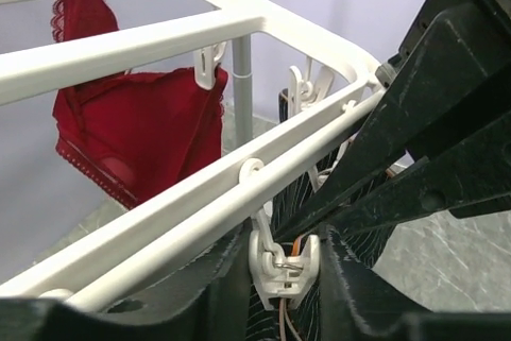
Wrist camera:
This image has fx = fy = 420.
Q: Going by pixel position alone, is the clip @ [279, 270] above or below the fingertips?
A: below
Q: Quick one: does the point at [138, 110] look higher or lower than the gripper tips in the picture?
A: higher
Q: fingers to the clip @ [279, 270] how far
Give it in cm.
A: 1.4 cm
